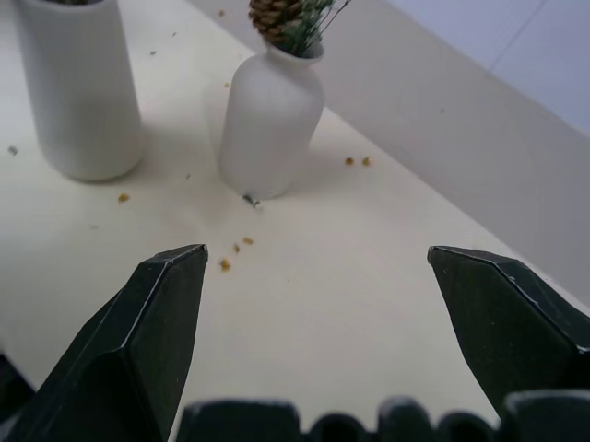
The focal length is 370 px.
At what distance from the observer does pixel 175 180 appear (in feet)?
1.124

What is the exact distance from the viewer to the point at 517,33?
0.574 meters

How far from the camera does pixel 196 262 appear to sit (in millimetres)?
93

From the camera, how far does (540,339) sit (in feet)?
0.206

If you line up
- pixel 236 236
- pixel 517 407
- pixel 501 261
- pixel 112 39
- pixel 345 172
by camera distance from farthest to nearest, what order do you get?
pixel 345 172 > pixel 236 236 > pixel 112 39 > pixel 501 261 > pixel 517 407

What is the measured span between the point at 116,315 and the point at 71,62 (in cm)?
22.7

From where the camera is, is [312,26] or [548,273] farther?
[548,273]

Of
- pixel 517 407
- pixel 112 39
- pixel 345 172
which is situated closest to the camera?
pixel 517 407

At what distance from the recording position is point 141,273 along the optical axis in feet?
0.237

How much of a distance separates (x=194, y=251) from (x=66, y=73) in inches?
8.28

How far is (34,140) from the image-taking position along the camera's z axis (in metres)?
0.315

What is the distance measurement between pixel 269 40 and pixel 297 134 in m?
0.075

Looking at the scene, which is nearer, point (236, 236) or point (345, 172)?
point (236, 236)

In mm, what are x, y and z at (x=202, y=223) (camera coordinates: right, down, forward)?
(-79, 2, 327)

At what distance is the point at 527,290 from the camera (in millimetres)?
67

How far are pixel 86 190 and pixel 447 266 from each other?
0.302 meters

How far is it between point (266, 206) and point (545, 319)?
1.014ft

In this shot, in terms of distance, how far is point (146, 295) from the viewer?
0.066m

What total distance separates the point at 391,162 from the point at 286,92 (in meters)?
0.247

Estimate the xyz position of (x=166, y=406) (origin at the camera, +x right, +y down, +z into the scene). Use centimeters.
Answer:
(-2.4, 3.6, 7.1)

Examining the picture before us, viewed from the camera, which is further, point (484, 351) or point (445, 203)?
point (445, 203)

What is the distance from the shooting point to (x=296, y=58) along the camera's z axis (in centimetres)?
25.1

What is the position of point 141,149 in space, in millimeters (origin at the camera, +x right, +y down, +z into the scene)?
(-132, -63, 321)
